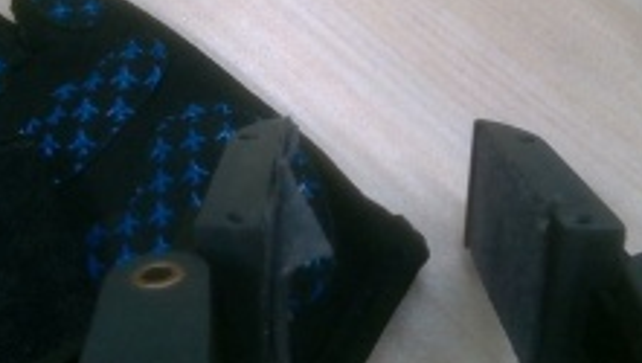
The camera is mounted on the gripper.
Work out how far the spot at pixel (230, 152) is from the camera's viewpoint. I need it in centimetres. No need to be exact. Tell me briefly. About 8 cm.
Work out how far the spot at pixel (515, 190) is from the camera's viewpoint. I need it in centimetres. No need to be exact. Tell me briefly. About 8 cm.
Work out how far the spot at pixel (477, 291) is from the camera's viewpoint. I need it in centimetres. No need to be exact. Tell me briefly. About 11 cm.
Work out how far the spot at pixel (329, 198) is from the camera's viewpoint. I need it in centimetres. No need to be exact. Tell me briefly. About 10 cm.
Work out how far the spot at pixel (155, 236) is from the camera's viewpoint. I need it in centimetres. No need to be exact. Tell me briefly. About 9 cm.
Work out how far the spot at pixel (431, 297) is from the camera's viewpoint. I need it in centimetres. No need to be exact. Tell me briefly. About 11 cm.
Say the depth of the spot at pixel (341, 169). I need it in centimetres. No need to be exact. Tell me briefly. 12 cm from the camera.
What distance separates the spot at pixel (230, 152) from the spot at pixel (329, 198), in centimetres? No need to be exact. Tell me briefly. About 2 cm apart.
